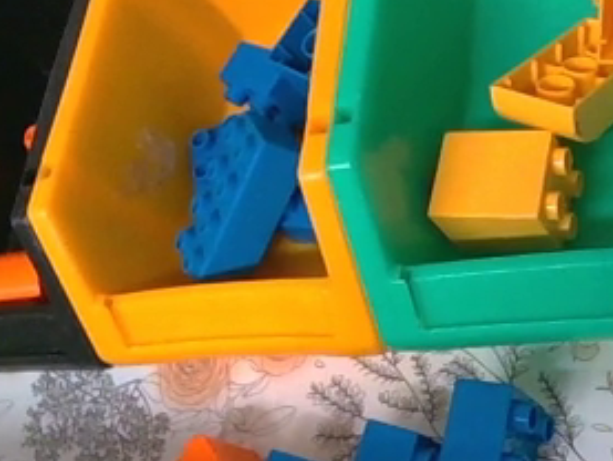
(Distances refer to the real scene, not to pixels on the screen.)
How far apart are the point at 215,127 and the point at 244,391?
0.112 meters

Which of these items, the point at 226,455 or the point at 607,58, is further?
the point at 226,455

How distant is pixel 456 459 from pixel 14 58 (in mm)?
327

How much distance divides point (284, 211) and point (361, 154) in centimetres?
8.2

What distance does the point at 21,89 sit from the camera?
0.471 metres

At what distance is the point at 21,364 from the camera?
368 mm

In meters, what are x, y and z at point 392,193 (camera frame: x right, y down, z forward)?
(0.027, -0.011, 0.269)

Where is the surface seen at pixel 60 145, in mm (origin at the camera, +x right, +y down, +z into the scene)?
(-86, -30, 329)

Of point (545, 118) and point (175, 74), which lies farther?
point (175, 74)

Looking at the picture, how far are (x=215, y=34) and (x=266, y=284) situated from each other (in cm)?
15.5

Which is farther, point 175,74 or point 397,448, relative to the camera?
point 175,74

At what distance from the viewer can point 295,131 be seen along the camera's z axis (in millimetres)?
347

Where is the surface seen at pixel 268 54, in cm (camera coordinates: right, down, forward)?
(-1.4, -7.1, 36.0)

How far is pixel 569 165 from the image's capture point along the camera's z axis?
0.275m

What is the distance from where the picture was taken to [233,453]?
31.0 centimetres

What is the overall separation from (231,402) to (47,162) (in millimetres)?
111

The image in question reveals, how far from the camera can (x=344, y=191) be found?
0.846 feet

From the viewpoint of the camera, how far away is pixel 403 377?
30.7 cm

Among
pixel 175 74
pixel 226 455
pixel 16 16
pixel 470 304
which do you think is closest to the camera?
pixel 470 304

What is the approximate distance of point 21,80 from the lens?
0.471m

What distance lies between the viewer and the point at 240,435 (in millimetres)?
335

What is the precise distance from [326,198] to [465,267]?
0.047m

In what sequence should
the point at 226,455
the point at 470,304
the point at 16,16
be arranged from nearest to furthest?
the point at 470,304 < the point at 226,455 < the point at 16,16
